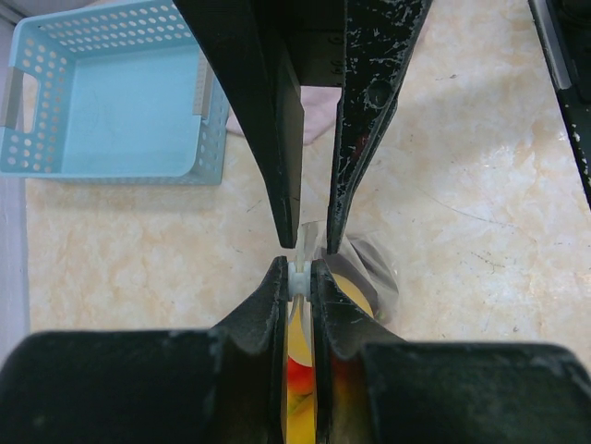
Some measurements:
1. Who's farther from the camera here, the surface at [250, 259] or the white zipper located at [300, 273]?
the surface at [250, 259]
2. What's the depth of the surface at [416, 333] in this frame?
roughly 36.2 cm
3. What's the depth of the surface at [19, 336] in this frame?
roughly 51.6 cm
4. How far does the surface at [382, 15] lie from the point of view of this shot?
roughly 9.0 cm
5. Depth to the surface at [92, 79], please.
roughly 52.5 cm
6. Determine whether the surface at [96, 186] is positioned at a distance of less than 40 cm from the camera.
no
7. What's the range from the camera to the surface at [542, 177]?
roughly 34.5 cm
